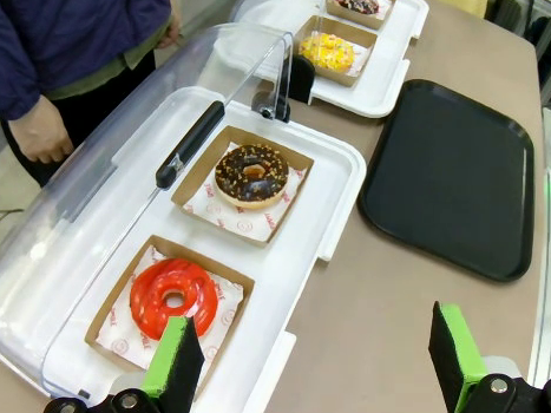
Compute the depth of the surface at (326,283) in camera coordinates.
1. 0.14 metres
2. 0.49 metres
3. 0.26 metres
2.
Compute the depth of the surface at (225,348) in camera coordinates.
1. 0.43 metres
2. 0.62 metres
1.
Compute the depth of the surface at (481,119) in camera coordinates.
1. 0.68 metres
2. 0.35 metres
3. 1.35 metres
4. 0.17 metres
1.
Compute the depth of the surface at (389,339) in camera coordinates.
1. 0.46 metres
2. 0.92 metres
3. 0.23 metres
1.
